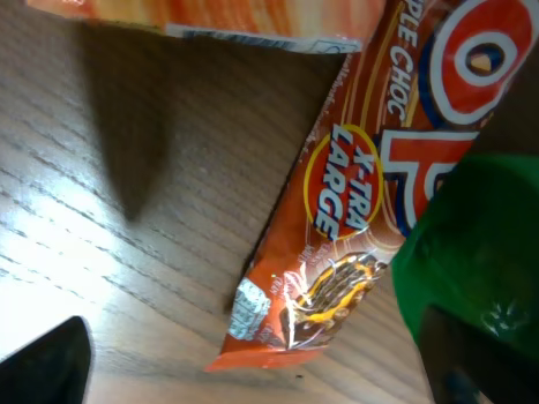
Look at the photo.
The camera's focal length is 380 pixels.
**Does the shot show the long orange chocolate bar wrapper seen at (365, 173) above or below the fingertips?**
above

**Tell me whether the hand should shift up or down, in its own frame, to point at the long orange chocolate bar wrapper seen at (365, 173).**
up

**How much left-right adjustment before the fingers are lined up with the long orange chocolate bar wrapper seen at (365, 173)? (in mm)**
right by 34

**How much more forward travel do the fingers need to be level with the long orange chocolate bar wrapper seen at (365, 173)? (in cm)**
2.8

